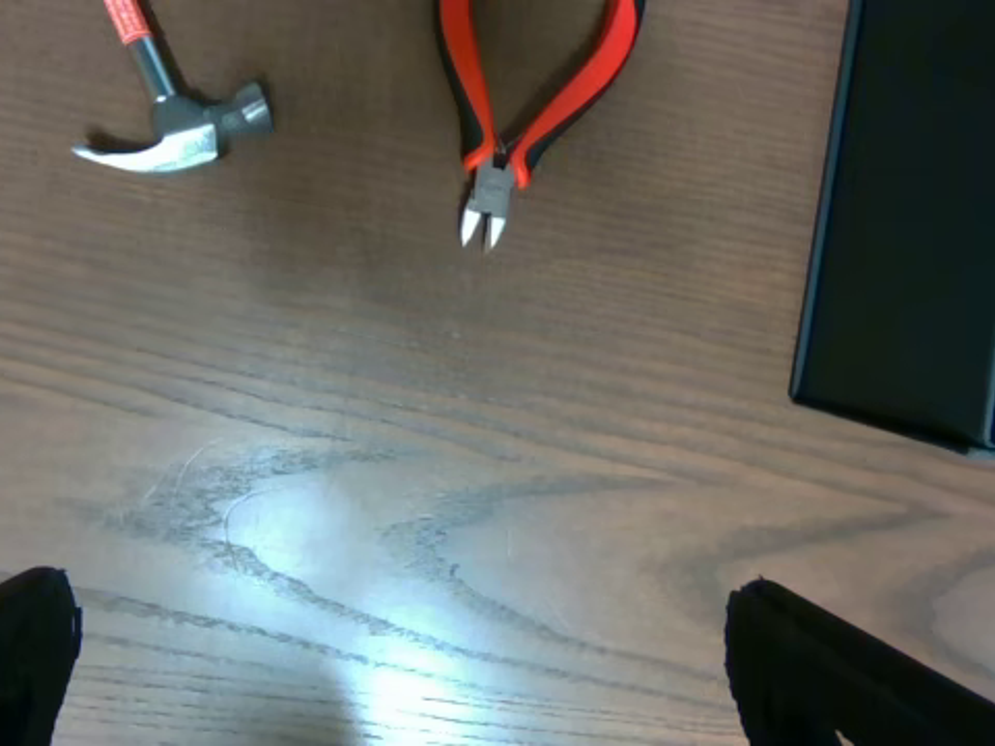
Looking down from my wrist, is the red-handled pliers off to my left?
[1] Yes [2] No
[2] No
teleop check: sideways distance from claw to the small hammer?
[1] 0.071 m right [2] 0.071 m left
[2] 0.071 m left
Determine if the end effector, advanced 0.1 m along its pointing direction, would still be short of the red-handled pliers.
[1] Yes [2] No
[1] Yes
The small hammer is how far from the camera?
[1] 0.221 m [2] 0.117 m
[1] 0.221 m
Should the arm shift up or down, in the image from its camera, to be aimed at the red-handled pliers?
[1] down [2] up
[2] up
